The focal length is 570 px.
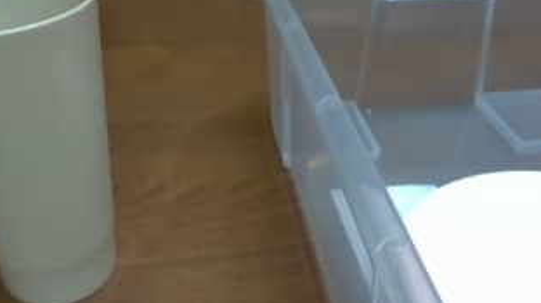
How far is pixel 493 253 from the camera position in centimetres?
32.8

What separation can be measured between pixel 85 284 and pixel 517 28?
1.215ft

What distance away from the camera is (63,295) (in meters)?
0.29

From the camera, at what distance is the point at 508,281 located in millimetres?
314

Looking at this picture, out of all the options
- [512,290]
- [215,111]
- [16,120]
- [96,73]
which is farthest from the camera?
[215,111]

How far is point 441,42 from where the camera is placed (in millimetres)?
460

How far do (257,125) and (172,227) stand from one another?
139 mm

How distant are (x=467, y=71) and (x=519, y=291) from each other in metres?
0.21

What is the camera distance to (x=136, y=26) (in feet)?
1.94

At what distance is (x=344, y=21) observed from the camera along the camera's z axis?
45.1 centimetres

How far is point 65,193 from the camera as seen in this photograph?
257 millimetres

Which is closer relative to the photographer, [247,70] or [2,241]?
[2,241]

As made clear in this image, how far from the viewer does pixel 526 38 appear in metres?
0.47

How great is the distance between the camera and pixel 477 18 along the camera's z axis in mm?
452

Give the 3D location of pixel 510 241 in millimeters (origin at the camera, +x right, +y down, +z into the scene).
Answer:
(131, 50, 335)

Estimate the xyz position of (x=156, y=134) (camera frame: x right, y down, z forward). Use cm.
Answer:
(-9.3, -1.4, 45.1)

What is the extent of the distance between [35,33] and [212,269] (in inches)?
6.99

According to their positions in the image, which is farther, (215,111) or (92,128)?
(215,111)

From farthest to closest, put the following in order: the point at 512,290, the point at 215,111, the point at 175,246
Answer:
the point at 215,111 → the point at 175,246 → the point at 512,290

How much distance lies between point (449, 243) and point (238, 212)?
0.13 meters

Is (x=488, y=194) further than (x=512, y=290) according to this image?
Yes

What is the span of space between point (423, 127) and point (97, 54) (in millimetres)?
294

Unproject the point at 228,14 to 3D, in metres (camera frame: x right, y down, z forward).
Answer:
(-0.046, -0.144, 0.594)
